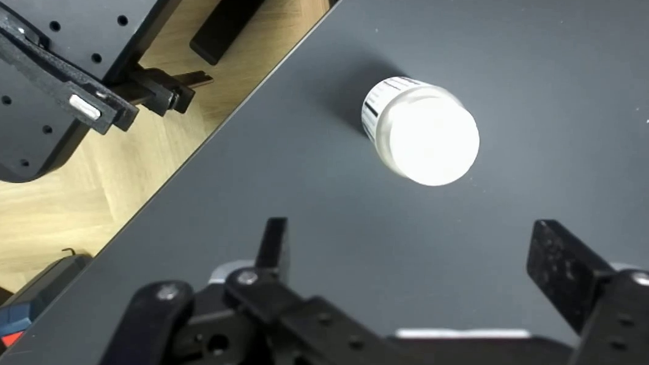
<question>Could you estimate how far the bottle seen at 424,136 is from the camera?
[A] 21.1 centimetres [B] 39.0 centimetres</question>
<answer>A</answer>
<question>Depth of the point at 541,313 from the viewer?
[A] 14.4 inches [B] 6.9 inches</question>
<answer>A</answer>
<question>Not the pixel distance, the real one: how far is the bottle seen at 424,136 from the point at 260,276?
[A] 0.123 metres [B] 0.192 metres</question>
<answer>A</answer>
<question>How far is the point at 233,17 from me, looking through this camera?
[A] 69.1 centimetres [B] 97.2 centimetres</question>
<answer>B</answer>
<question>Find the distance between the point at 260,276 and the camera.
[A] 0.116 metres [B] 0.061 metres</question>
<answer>A</answer>
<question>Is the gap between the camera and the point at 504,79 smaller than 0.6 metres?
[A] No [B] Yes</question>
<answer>B</answer>
